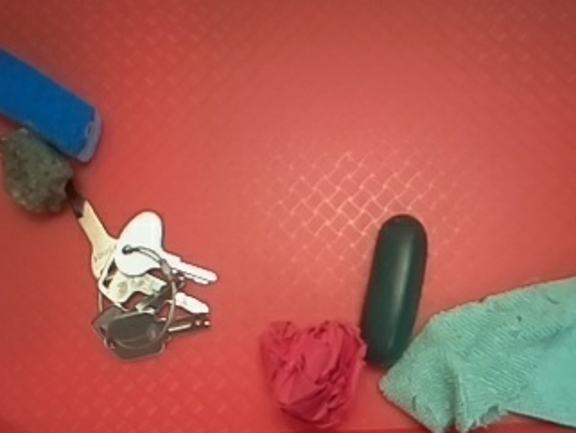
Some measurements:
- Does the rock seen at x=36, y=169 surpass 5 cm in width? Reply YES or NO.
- NO
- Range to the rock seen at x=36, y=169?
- 269 mm
